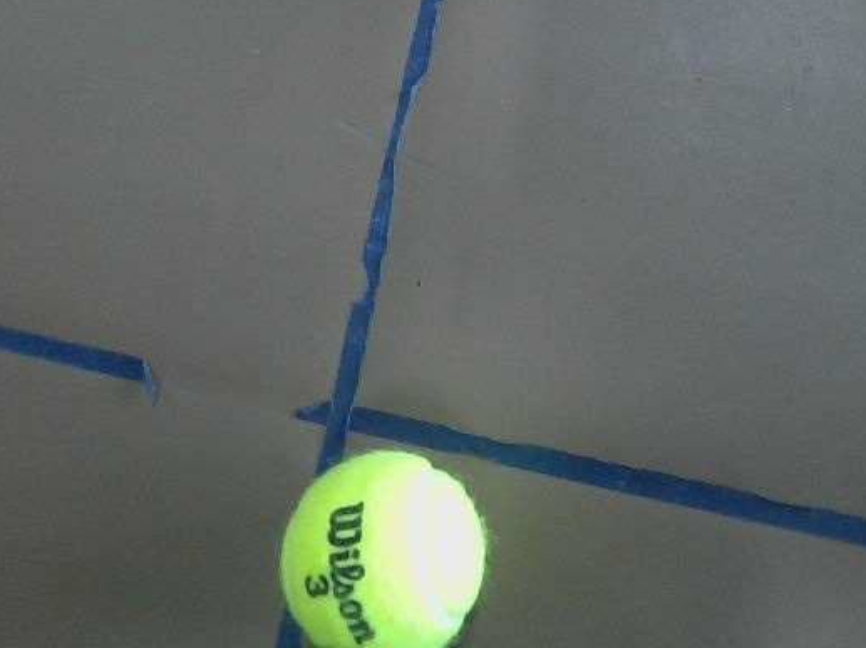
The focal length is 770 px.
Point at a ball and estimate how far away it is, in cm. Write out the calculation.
Pixel: (384, 548)
Edges: (282, 549), (484, 549)
Size in the image = 484 - 282 = 202 px
Actual size: about 6.7 cm
Depth = focal length * actual size / size in the image = 770 * 6.7 / 202 = 25.5 cm
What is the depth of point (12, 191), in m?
0.359
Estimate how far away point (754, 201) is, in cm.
29.9
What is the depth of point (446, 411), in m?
0.307
